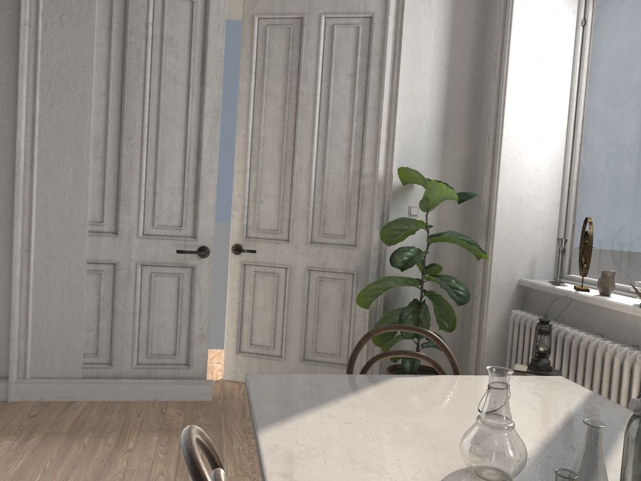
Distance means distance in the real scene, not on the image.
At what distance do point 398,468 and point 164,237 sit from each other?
278cm

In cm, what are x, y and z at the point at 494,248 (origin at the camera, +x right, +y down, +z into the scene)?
(114, 2, 364)

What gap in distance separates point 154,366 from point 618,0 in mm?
3685

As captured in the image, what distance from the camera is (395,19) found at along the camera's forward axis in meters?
3.77

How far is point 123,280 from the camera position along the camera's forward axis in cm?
358

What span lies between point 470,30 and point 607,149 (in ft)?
4.16

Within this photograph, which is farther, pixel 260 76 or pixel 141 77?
pixel 260 76

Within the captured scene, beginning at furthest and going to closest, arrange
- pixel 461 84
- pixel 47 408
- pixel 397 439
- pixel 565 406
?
pixel 461 84
pixel 47 408
pixel 565 406
pixel 397 439

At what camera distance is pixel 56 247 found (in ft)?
11.4

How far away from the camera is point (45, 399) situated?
3.50m

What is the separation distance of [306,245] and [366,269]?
462mm

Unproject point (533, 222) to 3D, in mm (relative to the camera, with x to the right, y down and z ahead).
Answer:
(1407, -154, 3676)

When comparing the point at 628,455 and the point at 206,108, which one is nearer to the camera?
the point at 628,455

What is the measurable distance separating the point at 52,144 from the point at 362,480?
3110 millimetres

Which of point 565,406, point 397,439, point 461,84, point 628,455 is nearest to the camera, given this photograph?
point 628,455

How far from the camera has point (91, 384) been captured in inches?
139

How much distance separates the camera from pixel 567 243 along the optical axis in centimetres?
365

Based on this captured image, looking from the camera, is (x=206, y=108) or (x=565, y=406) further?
(x=206, y=108)

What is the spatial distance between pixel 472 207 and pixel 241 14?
2.37m

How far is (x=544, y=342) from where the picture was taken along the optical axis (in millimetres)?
2694

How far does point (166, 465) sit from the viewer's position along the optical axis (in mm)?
2750

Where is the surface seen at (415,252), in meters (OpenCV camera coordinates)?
(0.59, 0.04, 3.46)

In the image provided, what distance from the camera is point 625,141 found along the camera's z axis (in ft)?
10.5
